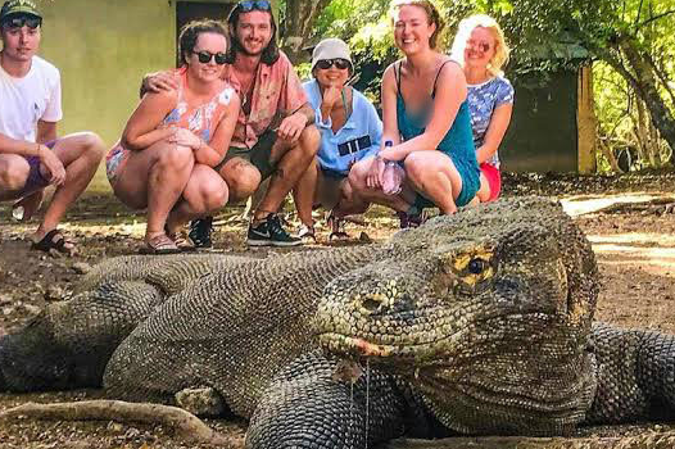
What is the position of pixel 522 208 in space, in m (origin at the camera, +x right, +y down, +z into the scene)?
(0.35, -0.03, 2.31)

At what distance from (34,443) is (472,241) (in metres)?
1.43

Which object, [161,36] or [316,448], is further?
[161,36]

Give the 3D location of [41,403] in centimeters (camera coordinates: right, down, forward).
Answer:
(-84, 51, 341)

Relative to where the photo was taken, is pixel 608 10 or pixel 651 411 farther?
pixel 608 10

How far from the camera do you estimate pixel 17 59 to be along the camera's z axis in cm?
658

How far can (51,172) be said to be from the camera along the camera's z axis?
6517 mm

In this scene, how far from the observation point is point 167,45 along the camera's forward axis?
12021mm

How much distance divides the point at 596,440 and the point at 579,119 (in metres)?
14.7

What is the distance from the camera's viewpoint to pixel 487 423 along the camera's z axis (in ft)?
7.56

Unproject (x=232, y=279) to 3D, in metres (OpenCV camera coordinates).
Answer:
(-0.27, 0.14, 3.18)

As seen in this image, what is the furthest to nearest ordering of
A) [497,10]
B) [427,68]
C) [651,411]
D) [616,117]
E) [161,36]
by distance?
1. [616,117]
2. [497,10]
3. [161,36]
4. [427,68]
5. [651,411]

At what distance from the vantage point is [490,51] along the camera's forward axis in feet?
21.3

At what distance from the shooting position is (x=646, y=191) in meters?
11.7

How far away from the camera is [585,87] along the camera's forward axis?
1663cm

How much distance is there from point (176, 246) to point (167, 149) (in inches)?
20.0

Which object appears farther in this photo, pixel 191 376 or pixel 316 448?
pixel 191 376

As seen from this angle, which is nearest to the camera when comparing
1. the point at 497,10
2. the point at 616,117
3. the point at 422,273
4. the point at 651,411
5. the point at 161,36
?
the point at 422,273

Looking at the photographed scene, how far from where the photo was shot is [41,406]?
3214 millimetres

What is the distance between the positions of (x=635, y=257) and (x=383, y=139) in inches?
69.9

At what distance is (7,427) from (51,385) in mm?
545

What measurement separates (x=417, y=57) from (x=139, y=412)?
3317mm

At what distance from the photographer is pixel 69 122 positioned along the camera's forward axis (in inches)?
470
